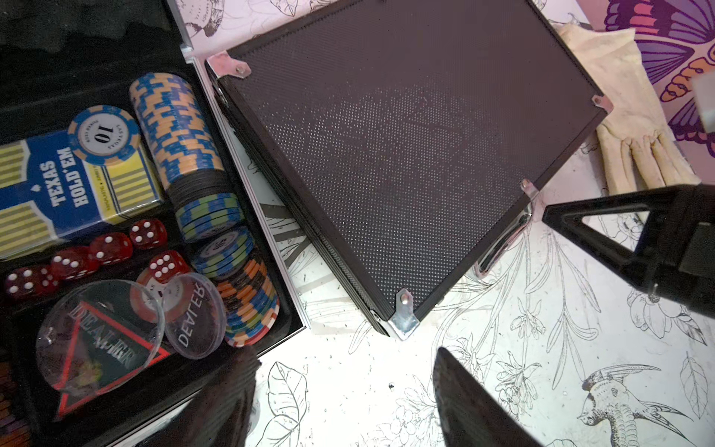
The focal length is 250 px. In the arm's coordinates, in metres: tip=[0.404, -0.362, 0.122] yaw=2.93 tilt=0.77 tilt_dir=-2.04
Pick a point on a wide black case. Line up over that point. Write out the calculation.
Wide black case: pixel (398, 109)
Where the gripper would land: (313, 326)
Gap right in the image ≈ 0.048 m
Gap up in the image ≈ 0.142 m
Image right, in the arm's axes = (cos(yaw), sin(yaw)) = (cos(2.93), sin(2.93)) = (-0.978, 0.210)
Image up, in the arm's axes = (-sin(yaw), cos(yaw)) = (-0.210, -0.978)
Move = gap right * image right + gap up * image up = 0.048 * (-0.978, 0.210) + 0.142 * (-0.210, -0.978) = (-0.077, -0.129) m
Goal = tip + move = (0.404, -0.362) + (-0.077, -0.129) = (0.327, -0.491) m
Length of the move = sqrt((-0.077)^2 + (-0.129)^2) = 0.150 m
Lined up before moving (within 0.02 m)? 0.150 >= 0.02, so no
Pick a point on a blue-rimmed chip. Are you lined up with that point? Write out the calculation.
Blue-rimmed chip: pixel (102, 131)
Where the gripper would land: (313, 326)
Gap right in the image ≈ -0.144 m
Gap up in the image ≈ 0.118 m
Image right, in the arm's axes = (cos(yaw), sin(yaw)) = (cos(2.93), sin(2.93)) = (-0.978, 0.210)
Image up, in the arm's axes = (-sin(yaw), cos(yaw)) = (-0.210, -0.978)
Move = gap right * image right + gap up * image up = -0.144 * (-0.978, 0.210) + 0.118 * (-0.210, -0.978) = (0.116, -0.146) m
Goal = tip + move = (0.404, -0.362) + (0.116, -0.146) = (0.520, -0.508) m
Length of the move = sqrt(0.116^2 + (-0.146)^2) = 0.186 m
Lined up (within 0.02 m)? 0.186 >= 0.02, so no
